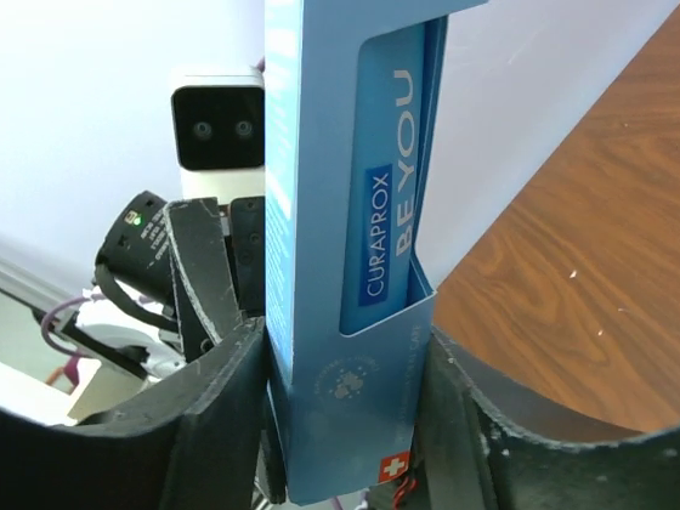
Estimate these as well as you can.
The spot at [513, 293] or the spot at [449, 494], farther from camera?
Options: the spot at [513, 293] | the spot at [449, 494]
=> the spot at [513, 293]
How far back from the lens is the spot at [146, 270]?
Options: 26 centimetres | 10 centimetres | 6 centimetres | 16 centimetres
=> 26 centimetres
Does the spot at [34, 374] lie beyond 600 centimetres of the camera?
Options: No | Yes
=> No
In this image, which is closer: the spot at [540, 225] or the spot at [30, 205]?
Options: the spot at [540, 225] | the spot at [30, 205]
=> the spot at [540, 225]
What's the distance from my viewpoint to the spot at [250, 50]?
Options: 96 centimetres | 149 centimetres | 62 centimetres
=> 62 centimetres
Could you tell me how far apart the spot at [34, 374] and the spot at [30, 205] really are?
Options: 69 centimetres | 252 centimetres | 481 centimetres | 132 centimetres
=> 252 centimetres
